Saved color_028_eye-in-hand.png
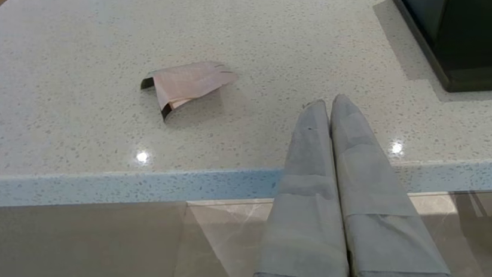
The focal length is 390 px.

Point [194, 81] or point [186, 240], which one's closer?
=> point [194, 81]
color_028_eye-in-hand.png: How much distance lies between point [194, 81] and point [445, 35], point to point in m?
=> 0.262 m
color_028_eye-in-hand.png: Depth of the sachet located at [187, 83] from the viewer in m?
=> 0.391 m
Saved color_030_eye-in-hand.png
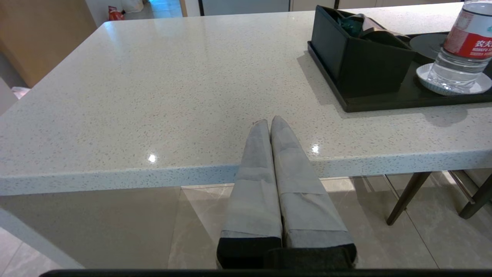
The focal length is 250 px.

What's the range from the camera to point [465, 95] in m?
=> 0.374 m
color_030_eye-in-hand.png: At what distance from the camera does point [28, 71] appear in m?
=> 1.599 m
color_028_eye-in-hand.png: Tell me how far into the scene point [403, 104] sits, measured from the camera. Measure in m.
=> 0.351 m
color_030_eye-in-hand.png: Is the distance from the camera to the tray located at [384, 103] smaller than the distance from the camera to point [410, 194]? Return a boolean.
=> true
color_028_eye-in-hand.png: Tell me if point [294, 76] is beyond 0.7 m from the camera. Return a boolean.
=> false
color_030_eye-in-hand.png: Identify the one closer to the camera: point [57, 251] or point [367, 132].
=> point [367, 132]
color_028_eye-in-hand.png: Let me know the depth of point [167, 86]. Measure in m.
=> 0.378 m
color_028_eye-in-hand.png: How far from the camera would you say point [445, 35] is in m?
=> 0.378 m
